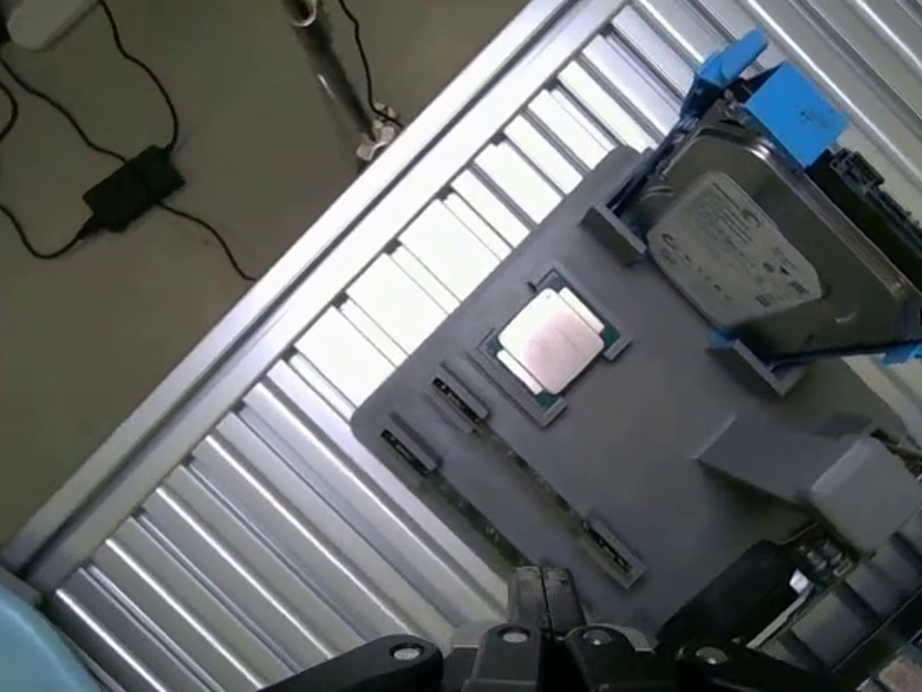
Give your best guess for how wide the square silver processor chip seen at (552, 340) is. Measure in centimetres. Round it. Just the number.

5

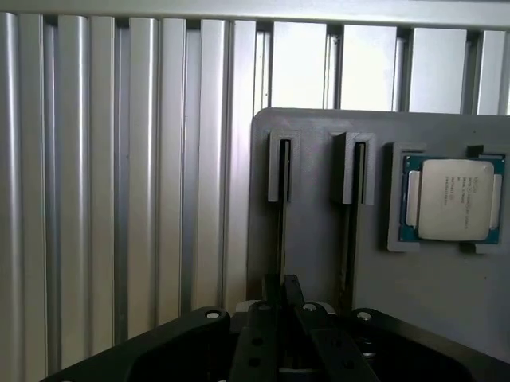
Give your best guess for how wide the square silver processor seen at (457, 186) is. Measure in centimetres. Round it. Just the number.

4

